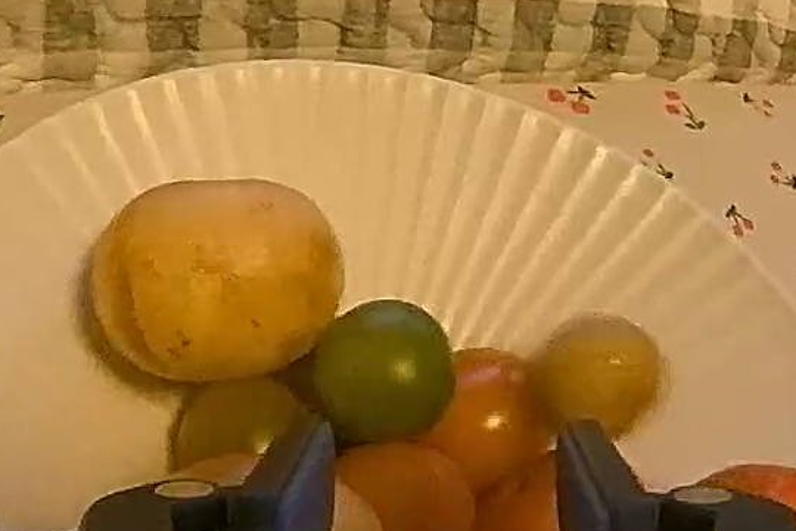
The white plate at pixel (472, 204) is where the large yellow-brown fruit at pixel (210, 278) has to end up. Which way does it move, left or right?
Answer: right
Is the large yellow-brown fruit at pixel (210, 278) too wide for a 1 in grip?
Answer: yes
